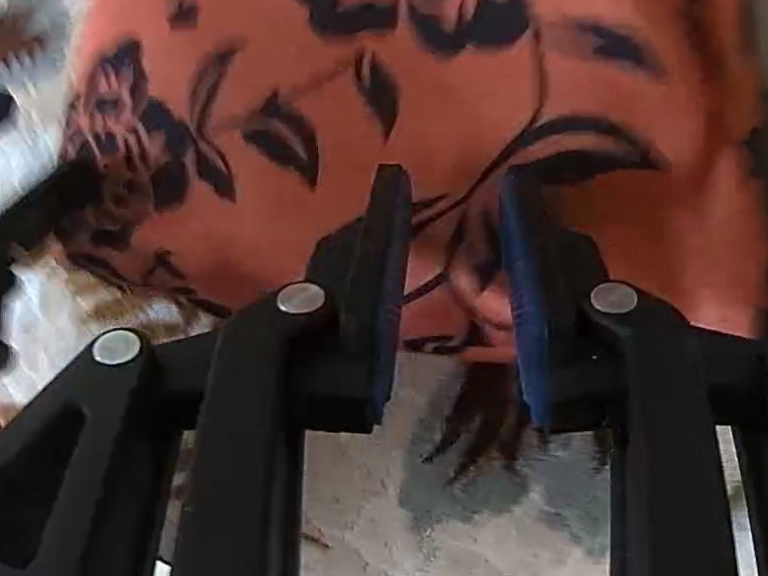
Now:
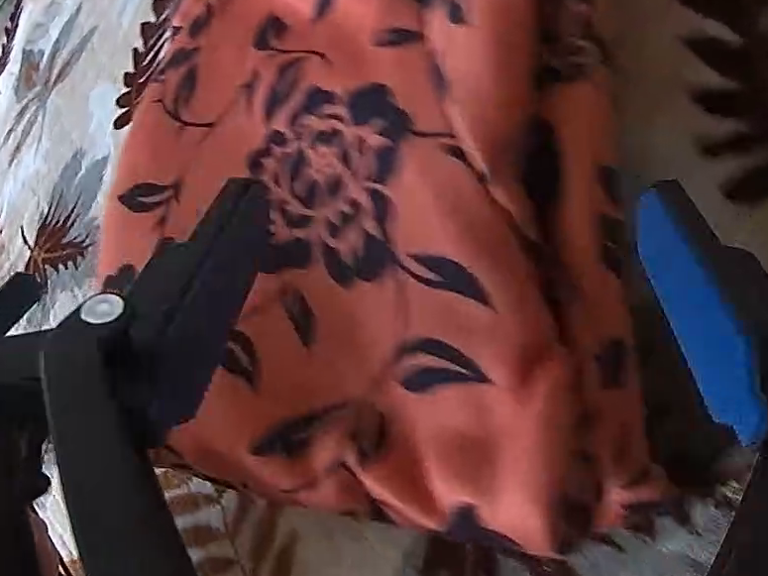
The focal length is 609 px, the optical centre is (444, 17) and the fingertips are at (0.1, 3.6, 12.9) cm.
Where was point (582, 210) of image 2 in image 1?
out of view
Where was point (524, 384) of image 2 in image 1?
[705, 165]
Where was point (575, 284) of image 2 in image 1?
[724, 65]
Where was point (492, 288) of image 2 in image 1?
[664, 55]
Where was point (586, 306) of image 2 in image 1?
[733, 90]
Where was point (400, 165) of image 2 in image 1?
out of view
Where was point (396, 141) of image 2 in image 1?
out of view
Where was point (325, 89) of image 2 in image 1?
out of view
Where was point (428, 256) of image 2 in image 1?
[580, 20]
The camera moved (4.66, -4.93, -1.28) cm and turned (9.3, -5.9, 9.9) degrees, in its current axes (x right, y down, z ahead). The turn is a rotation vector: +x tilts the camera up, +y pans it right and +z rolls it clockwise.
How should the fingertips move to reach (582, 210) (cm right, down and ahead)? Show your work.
Match in image 1: out of view, so can't triangulate
Depth by eye ≈ 14.5 cm
Right of the camera ≈ 3.5 cm
Down from the camera ≈ 4.9 cm
From the fingertips = (right, down, depth) − fingertips = (3.5, 4.9, 14.5) − (0.1, 3.6, 12.9) = (3.4, 1.3, 1.6) cm
Is that point where the fingertips would close? maybe
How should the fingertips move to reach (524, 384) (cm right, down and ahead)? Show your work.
Match in image 1: (705, 165)
Lens distortion: large, but it mostly cancels out here
With the camera's turn undone = (705, 165) rotated by (-9.3, 5.9, -9.9) degrees = (832, 227)
Parallax in x = 832 − 524 = 308 px
Pixels from centre = 832 − 444 = 388 px
Depth = (focal length × move right − pixels from centre × move ahead) / parallax = (609 × 4.66 − 388 × (-1.28)) / 308 = (2837.94 − (-496.64)) / 308 = 3334.58 / 308 = 10.8 cm
Right of the camera ≈ 1.6 cm
Down from the camera ≈ 7.5 cm
From the fingertips = (right, down, depth) − fingertips = (1.6, 7.5, 10.8) − (0.1, 3.6, 12.9) = (1.5, 3.9, -2.1) cm
Is that point where the fingertips would close? no
